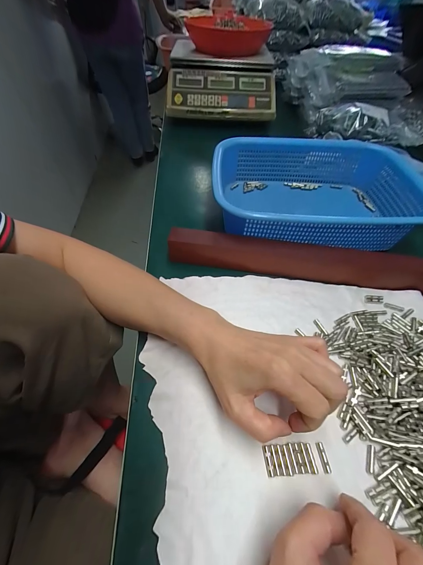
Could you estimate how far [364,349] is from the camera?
0.801 feet

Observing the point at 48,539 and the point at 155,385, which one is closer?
the point at 155,385

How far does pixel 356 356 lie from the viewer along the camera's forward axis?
0.24m

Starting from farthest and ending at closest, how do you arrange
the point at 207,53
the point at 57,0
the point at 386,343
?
the point at 57,0 → the point at 207,53 → the point at 386,343

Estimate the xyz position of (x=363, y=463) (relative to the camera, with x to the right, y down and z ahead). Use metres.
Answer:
(0.123, 0.146, 0.193)

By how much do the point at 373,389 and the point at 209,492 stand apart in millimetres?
168

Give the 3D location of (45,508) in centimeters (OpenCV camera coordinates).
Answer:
(-21.9, 29.7, 31.4)

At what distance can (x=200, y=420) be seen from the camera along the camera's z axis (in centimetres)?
20.9

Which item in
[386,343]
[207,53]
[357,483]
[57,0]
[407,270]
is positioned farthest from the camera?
[57,0]

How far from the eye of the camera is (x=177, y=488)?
0.18 metres

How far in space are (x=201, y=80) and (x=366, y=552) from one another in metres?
0.77

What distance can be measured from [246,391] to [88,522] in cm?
32.3

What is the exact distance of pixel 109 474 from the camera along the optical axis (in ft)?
1.23

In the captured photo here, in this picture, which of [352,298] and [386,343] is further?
[352,298]

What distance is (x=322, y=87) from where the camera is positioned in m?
0.53

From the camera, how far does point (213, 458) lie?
192 millimetres

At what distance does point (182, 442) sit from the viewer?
198 mm

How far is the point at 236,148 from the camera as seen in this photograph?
1.290 feet

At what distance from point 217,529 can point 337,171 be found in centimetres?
50.2

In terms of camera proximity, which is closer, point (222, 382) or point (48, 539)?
point (222, 382)

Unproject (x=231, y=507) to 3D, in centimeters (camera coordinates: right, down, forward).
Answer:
(1.5, 16.5, 17.5)

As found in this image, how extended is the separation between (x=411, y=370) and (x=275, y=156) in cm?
36.0

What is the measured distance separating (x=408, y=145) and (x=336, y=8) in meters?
0.53
